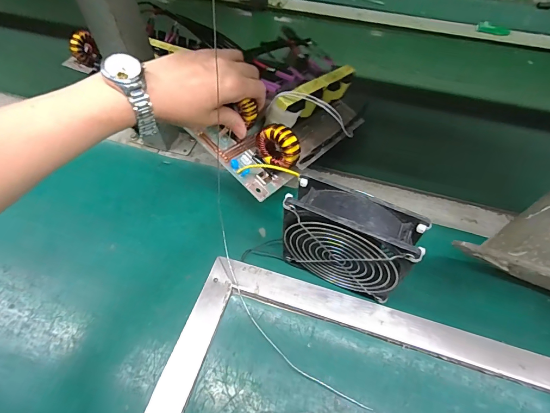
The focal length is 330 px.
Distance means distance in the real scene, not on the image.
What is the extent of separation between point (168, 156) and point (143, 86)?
0.222 metres

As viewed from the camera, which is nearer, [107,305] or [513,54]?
[107,305]

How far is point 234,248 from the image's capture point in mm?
388

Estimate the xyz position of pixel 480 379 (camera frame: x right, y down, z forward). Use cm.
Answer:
(19.8, 16.6, 31.9)

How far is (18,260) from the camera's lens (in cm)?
38.9

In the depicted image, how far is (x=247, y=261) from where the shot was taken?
15.14 inches

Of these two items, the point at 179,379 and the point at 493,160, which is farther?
the point at 493,160

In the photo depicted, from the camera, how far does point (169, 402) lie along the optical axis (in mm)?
306

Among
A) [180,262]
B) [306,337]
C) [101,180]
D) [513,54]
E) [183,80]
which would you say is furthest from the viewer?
[513,54]

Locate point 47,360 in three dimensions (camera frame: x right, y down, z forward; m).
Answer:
(-0.226, 0.152, 0.329)

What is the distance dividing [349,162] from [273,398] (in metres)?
0.337

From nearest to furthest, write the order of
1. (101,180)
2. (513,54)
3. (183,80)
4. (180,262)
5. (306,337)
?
(183,80) < (306,337) < (180,262) < (101,180) < (513,54)

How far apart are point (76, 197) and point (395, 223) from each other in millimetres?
389

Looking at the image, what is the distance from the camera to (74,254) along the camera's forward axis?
0.393 meters

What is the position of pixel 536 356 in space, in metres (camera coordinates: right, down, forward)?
(0.257, 0.148, 0.327)

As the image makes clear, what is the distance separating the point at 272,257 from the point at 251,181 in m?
0.094

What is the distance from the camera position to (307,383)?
31.9 centimetres

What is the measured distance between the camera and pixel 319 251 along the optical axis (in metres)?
0.323

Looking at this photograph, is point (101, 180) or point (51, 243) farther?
point (101, 180)

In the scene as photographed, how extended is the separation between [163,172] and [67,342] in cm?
23.2

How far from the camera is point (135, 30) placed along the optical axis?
0.365 m

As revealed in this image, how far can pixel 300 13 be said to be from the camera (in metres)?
0.738

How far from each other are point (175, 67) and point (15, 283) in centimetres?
30.4
